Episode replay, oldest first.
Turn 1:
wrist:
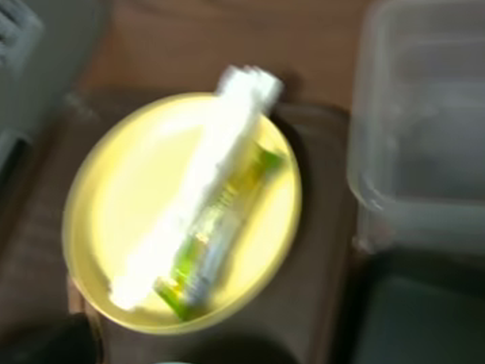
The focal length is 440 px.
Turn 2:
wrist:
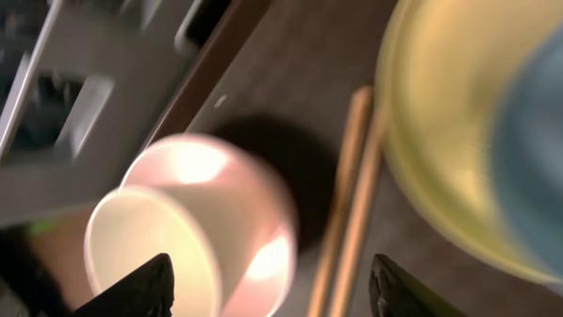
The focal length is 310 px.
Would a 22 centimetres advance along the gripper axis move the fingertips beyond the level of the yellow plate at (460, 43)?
Yes
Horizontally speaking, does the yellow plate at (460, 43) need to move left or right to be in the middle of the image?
Left
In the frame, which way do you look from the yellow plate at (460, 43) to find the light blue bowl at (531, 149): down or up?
Down
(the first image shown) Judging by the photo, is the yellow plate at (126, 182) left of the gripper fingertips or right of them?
Left
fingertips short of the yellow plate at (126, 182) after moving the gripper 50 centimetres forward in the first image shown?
No
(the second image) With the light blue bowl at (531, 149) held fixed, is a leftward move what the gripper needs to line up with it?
No
